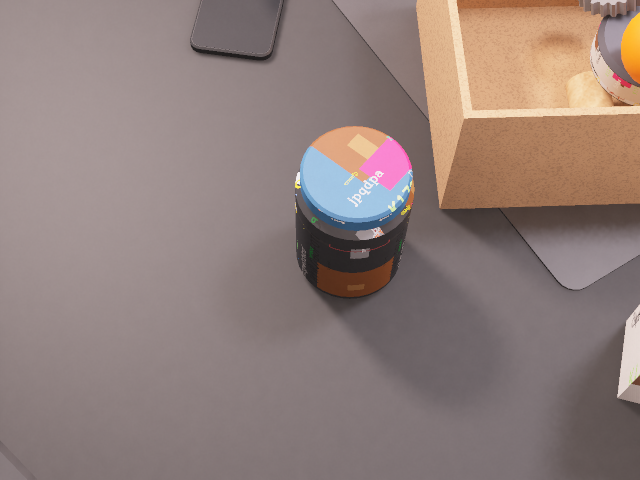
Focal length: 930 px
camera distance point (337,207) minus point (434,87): -5.5 in
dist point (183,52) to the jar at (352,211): 11.0 in
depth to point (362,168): 23.1 in
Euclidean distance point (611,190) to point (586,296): 3.3 in
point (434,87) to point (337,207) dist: 7.4 in
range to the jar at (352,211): 22.5 in
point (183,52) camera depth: 30.5 in
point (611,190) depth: 27.3 in
